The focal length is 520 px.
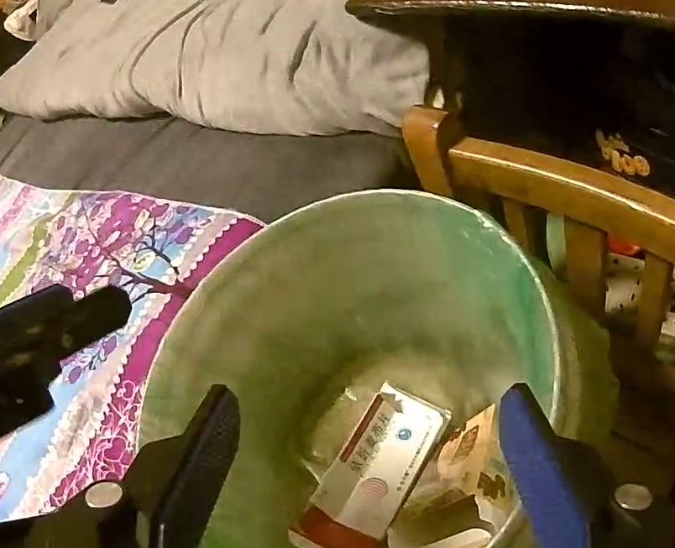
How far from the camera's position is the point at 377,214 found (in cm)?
31.5

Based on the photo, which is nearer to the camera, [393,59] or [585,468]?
[585,468]

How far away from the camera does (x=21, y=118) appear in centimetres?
123.7

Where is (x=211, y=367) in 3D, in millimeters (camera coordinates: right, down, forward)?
(-84, 62, 333)

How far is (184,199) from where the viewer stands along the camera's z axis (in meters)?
0.516

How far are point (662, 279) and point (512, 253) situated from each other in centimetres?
11.6

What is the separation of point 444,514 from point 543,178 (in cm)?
22.1

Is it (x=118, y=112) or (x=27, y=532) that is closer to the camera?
(x=27, y=532)

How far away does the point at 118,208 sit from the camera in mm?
569

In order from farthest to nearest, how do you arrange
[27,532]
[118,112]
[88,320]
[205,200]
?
[118,112] > [205,200] > [88,320] > [27,532]

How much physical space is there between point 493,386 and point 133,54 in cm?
62.7

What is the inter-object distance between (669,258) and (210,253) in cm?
33.7

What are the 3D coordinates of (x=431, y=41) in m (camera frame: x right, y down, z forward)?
(0.077, -0.196, 0.399)

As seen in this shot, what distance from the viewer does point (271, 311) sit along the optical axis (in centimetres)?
35.3

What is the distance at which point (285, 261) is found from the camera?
34.2cm

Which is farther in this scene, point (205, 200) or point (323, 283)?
point (205, 200)

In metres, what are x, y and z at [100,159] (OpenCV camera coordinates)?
(-0.361, -0.169, 0.711)

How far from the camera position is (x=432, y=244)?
12.18 inches

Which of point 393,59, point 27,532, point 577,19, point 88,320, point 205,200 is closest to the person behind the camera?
point 27,532

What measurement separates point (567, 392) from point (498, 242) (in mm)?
89

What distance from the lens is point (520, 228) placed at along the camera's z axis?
0.361 m

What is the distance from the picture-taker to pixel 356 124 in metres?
0.442

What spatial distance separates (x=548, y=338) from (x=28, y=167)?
1.019m
